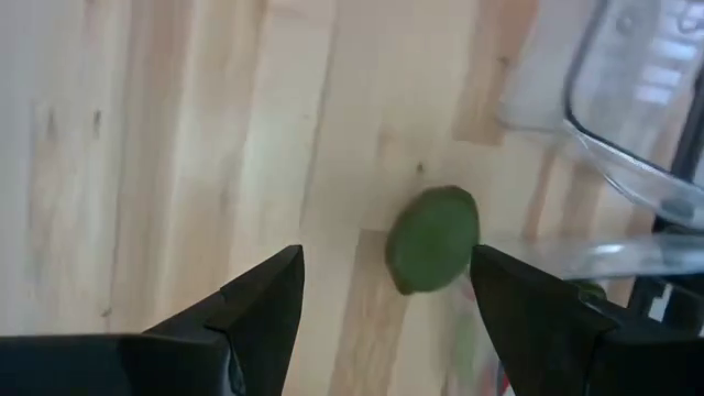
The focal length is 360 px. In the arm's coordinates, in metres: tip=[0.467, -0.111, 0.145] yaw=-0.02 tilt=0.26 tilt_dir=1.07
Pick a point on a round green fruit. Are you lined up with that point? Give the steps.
Round green fruit: pixel (433, 239)
Going straight down, the gripper lands at: (345, 205)
Gap right in the image ≈ 0.051 m
Gap up in the image ≈ -0.017 m
Image right, in the arm's axes = (cos(yaw), sin(yaw)) = (cos(-0.02), sin(-0.02)) = (1.000, -0.020)
Image up, in the arm's axes = (-sin(yaw), cos(yaw)) = (0.020, 1.000)
Move = gap right × image right + gap up × image up = 0.051 × (1.000, -0.020) + (-0.017) × (0.020, 1.000) = (0.051, -0.018) m
Goal = tip + move = (0.467, -0.111) + (0.051, -0.018) = (0.518, -0.129) m
Distance to move = √(0.051² + (-0.018)²) = 0.054 m
Lined up (within 0.02 m)? 0.054 ≥ 0.02, so no
